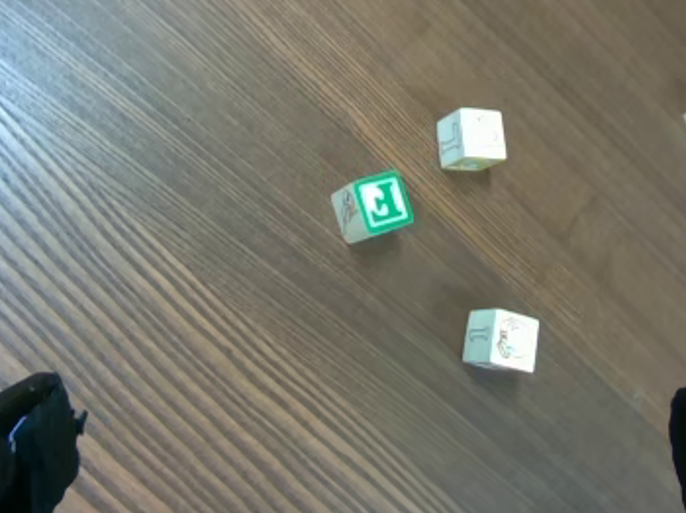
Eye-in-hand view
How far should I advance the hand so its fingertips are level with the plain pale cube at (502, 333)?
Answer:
206 millimeters
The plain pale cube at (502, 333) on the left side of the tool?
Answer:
no
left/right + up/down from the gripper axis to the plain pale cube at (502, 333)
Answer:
right: 66 millimeters and down: 156 millimeters
